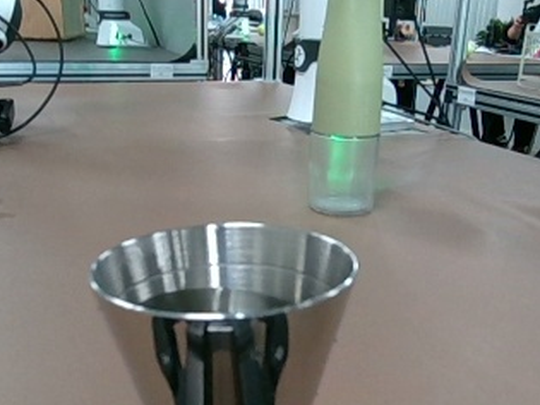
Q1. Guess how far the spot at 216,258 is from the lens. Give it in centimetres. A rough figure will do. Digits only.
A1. 14

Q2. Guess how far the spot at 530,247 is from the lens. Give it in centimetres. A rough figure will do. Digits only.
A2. 62

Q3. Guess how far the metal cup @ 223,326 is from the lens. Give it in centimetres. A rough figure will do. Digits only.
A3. 10

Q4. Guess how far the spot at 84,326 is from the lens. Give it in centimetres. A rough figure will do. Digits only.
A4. 44

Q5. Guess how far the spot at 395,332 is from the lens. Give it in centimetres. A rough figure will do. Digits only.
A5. 45

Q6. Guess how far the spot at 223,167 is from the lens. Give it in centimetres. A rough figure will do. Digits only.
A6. 88

